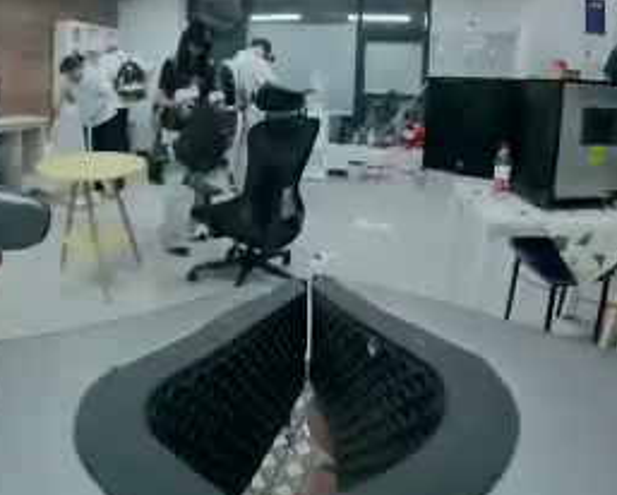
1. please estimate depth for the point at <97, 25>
394.8 cm
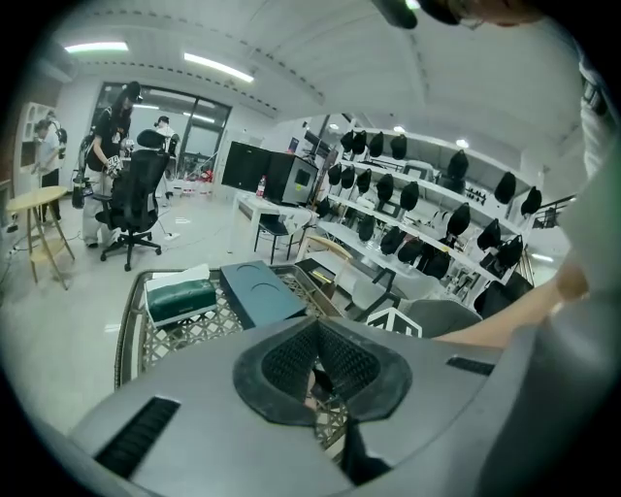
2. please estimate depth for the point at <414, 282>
103.1 cm
